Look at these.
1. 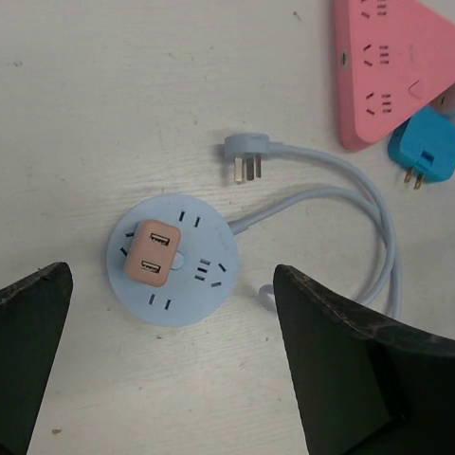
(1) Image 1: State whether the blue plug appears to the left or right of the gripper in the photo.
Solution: right
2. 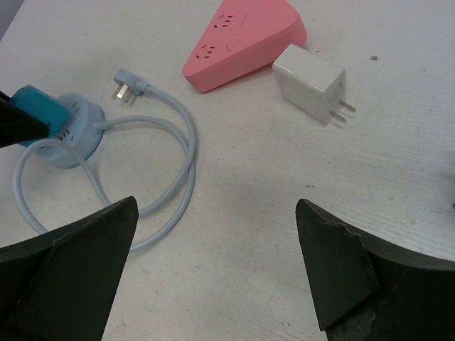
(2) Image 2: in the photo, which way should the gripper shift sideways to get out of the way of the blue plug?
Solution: right
